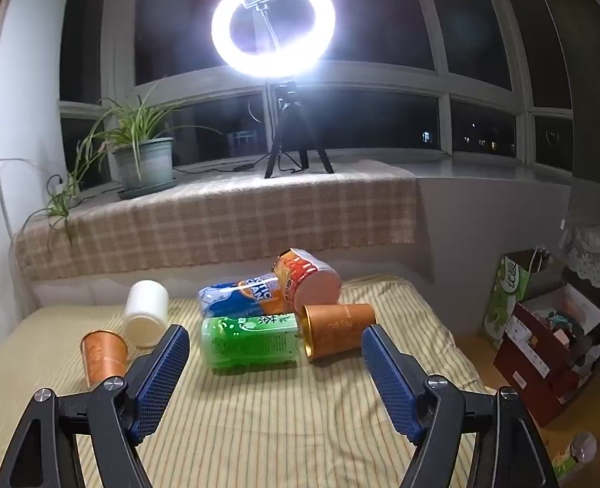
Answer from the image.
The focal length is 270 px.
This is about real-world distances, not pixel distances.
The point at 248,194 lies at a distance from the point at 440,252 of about 41.7 centimeters.
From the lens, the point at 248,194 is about 44.2 centimeters away.
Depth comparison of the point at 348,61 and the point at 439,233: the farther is the point at 348,61.
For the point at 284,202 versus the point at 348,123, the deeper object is the point at 348,123.
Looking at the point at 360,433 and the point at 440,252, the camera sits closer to the point at 360,433.
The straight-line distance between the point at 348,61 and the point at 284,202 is 100.4 centimeters.
